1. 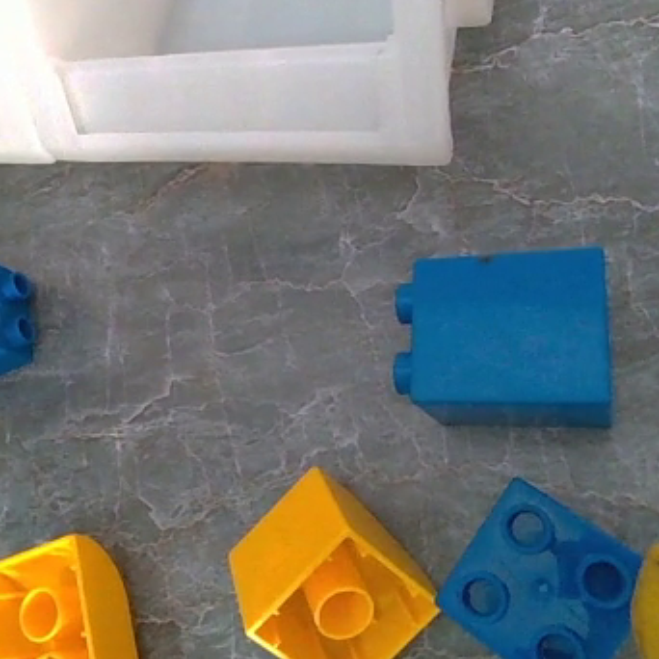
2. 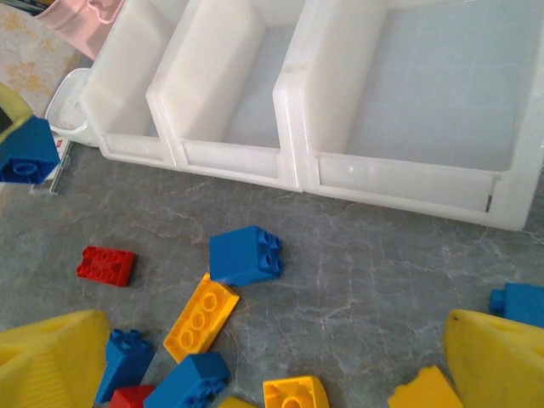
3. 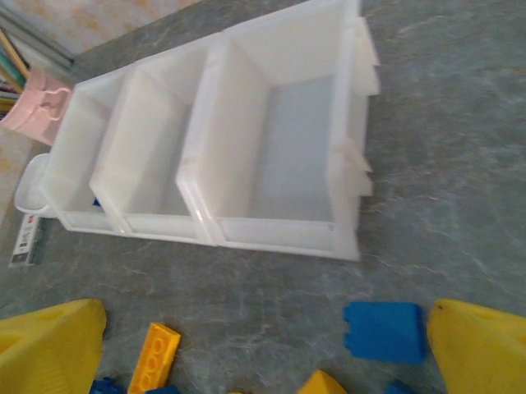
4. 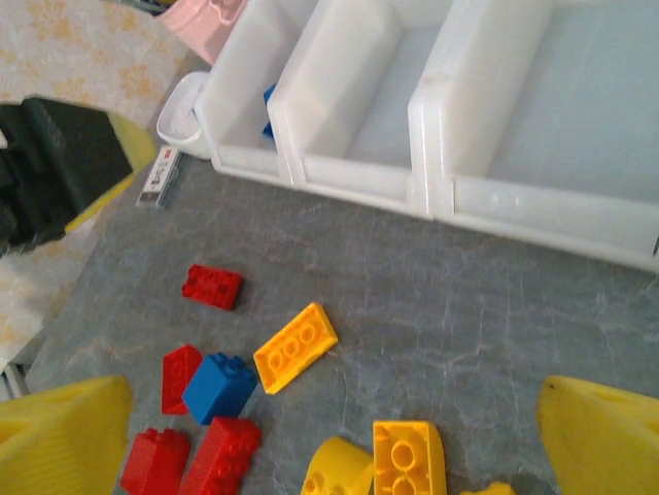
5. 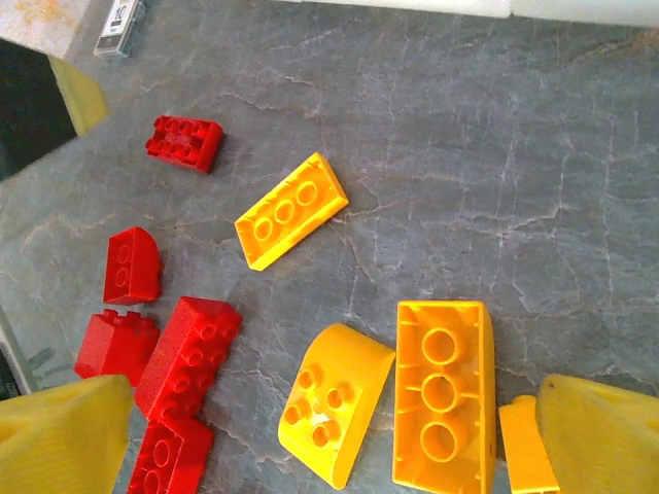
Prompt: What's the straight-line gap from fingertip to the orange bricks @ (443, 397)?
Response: 6.5 centimeters.

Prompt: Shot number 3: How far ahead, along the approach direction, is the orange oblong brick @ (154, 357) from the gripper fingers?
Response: 12.6 centimeters.

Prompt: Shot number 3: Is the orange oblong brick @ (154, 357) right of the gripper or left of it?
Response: Left.

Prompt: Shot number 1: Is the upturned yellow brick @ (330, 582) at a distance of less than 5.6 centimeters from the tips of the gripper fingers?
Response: No.

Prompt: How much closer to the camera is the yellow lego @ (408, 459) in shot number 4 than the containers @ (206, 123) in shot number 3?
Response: 4.7 centimeters.

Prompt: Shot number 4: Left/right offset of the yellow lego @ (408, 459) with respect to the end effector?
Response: 3.8 centimeters right.

